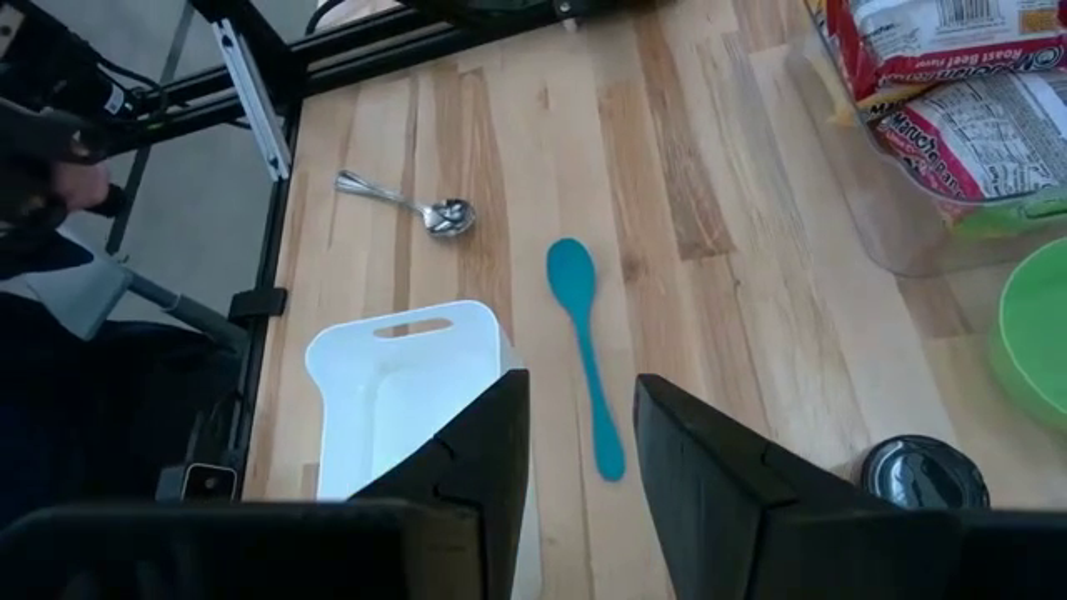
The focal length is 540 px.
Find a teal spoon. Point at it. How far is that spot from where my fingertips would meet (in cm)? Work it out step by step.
Where the fingertips would meet: at (586, 393), depth ≈ 10.9 cm
Teal spoon: at (572, 272), depth ≈ 41.3 cm
Forward = object depth - fingertip depth = 41.3 - 10.9 = 30.4 cm
Right of the fingertips ≈ 1.9 cm
Down from the fingertips ≈ -4.0 cm
Total distance = √(forward² + right² + down²) = √(30.4² + 1.9² + (-4.0)²) = 30.7 cm
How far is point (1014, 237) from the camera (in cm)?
31.6
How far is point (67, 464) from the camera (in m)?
0.684
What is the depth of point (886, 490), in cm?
22.1
